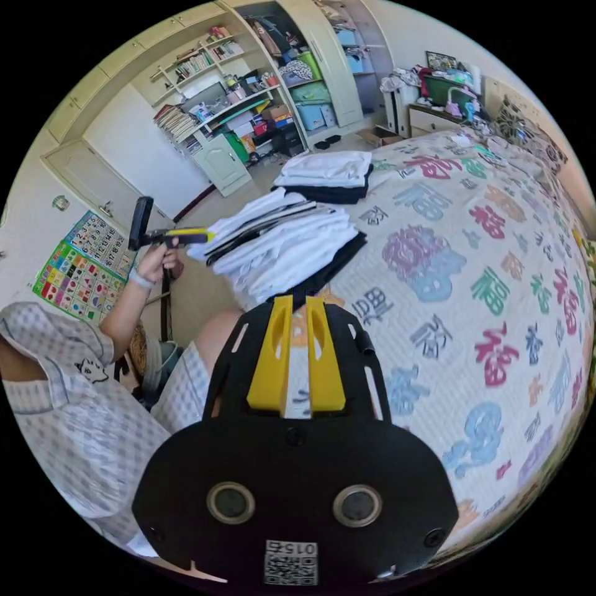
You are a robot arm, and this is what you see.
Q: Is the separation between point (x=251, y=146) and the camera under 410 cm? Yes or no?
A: yes
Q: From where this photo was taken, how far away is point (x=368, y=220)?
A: 42.1 cm
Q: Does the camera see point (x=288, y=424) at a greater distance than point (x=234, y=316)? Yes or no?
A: no
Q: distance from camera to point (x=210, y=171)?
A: 160.6 cm
